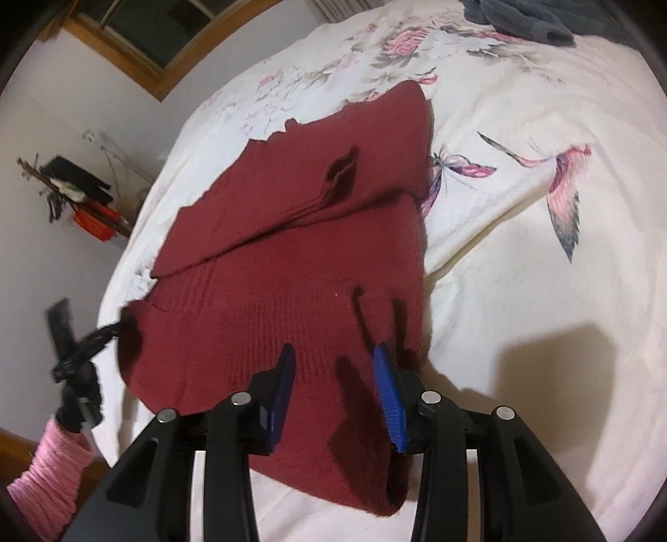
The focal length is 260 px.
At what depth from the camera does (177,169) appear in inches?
28.90

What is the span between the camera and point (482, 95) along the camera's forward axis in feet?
0.59

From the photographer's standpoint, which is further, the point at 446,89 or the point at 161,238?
the point at 161,238

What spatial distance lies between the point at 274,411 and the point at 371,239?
0.15 m

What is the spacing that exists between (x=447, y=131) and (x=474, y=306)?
0.17 metres

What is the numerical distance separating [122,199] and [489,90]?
9.255 feet

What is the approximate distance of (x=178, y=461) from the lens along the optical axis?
0.163 feet

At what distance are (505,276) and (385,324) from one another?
79 millimetres

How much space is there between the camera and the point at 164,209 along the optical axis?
2.019 feet

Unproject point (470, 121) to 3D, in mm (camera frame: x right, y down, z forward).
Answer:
(127, -151, 178)

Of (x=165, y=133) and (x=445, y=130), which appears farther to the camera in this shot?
(x=165, y=133)

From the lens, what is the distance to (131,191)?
1898 millimetres

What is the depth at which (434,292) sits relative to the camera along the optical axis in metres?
0.15

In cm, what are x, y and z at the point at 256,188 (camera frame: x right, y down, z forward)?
(-10.7, -13.2, 32.4)

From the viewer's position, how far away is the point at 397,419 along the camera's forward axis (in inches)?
2.86

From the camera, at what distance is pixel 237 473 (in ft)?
0.15

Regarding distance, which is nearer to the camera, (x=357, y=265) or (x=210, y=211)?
(x=357, y=265)

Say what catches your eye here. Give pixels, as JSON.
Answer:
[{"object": "window", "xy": [158, 37]}, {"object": "pink sleeve", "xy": [50, 471]}]
